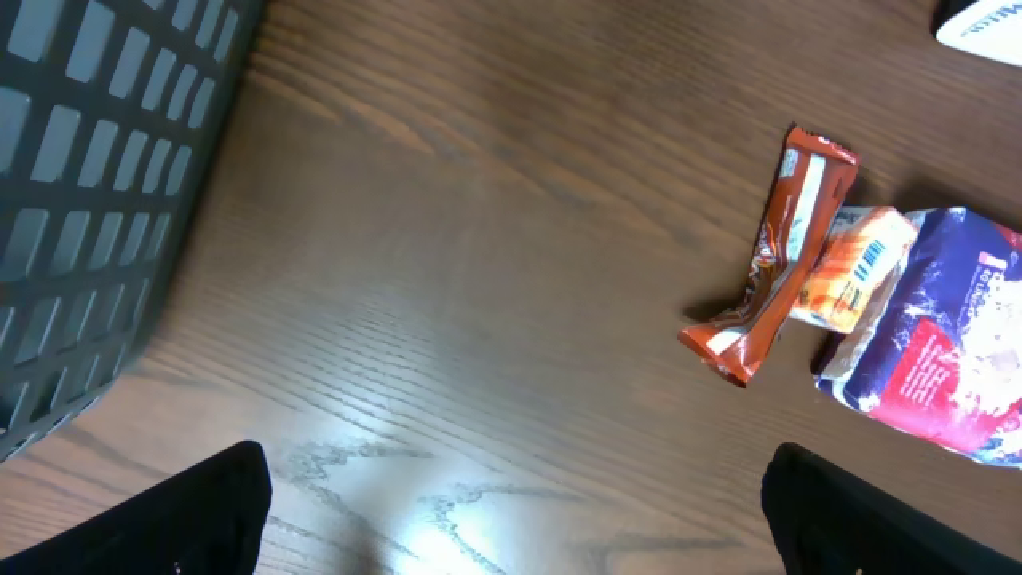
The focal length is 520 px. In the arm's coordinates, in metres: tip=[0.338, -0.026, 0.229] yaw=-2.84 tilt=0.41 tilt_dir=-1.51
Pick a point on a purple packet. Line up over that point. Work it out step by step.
Purple packet: pixel (920, 369)
Where the gripper would land: (475, 318)
Gap right in the image ≈ 0.256 m
Gap up in the image ≈ -0.023 m
Image right, in the arm's axes = (cos(yaw), sin(yaw)) = (cos(-2.84), sin(-2.84)) = (-0.955, -0.297)
Image up, in the arm's axes = (-sin(yaw), cos(yaw)) = (0.297, -0.955)
Move = gap right × image right + gap up × image up = 0.256 × (-0.955, -0.297) + (-0.023) × (0.297, -0.955) = (-0.251, -0.054) m
New position = tip + move = (0.338, -0.026) + (-0.251, -0.054) = (0.087, -0.080) m
Distance to move = √((-0.251)² + (-0.054)²) = 0.257 m
Already lined up (within 0.02 m)? 0.257 ≥ 0.02, so no
